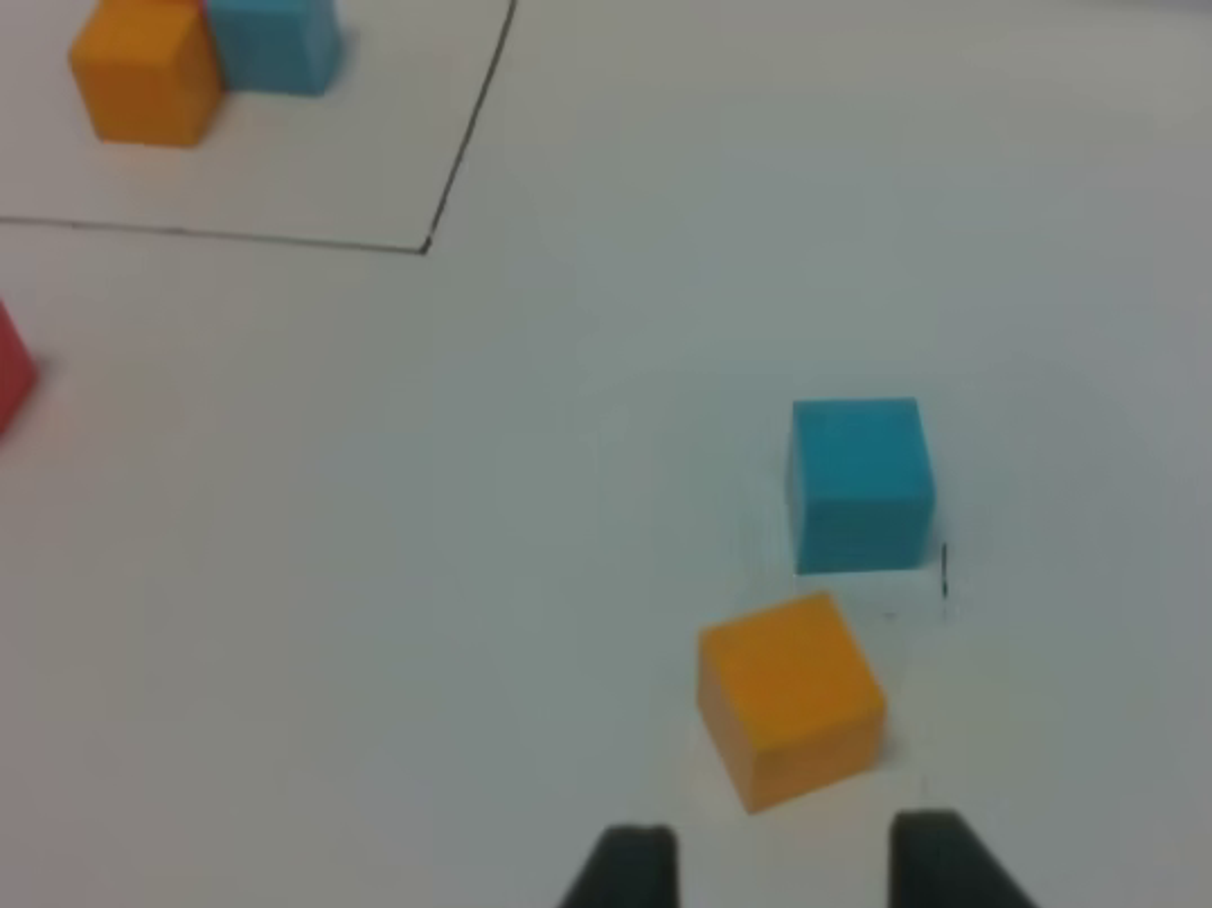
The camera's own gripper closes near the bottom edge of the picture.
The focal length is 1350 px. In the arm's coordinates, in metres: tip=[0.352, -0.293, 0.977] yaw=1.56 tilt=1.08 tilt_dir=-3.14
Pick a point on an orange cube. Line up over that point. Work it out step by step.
Orange cube: at (791, 695)
Spot straight below the gripper: below the picture
Gap right in the picture ≈ 0.012 m
Gap up in the picture ≈ 0.151 m
Picture right, in the arm's axes = (cos(yaw), sin(yaw)) = (cos(1.56), sin(1.56)) = (0.011, 1.000)
Picture up, in the arm's axes = (-sin(yaw), cos(yaw)) = (-1.000, 0.011)
Move = gap right × picture right + gap up × picture up = 0.012 × (0.011, 1.000) + 0.151 × (-1.000, 0.011) = (-0.151, 0.014) m
New position = tip + move = (0.352, -0.293) + (-0.151, 0.014) = (0.201, -0.279) m
Distance to move = √((-0.151)² + 0.014²) = 0.152 m
Lined up before the move (within 0.02 m)? 0.152 ≥ 0.02, so no
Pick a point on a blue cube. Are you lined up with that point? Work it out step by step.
Blue cube: at (863, 483)
Spot straight below the gripper: below the picture
Gap right in the picture ≈ 0.038 m
Gap up in the picture ≈ 0.225 m
Picture right, in the arm's axes = (cos(yaw), sin(yaw)) = (cos(1.56), sin(1.56)) = (0.011, 1.000)
Picture up, in the arm's axes = (-sin(yaw), cos(yaw)) = (-1.000, 0.011)
Move = gap right × picture right + gap up × picture up = 0.038 × (0.011, 1.000) + 0.225 × (-1.000, 0.011) = (-0.225, 0.040) m
New position = tip + move = (0.352, -0.293) + (-0.225, 0.040) = (0.127, -0.253) m
Distance to move = √((-0.225)² + 0.040²) = 0.229 m
Lined up (within 0.02 m)? 0.229 ≥ 0.02, so no
